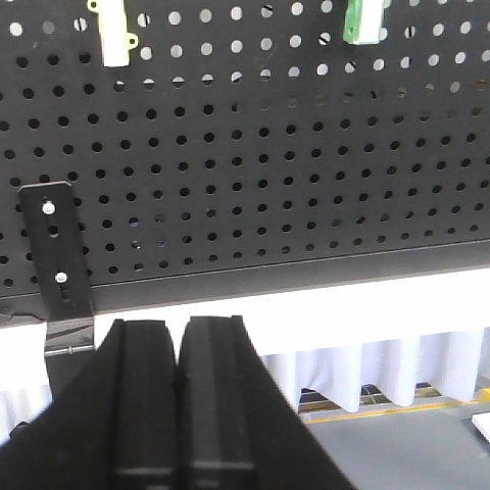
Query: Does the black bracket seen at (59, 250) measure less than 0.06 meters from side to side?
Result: Yes.
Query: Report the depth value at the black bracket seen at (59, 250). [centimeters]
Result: 30.4 centimeters.
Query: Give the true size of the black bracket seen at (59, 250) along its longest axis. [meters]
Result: 0.101 meters.
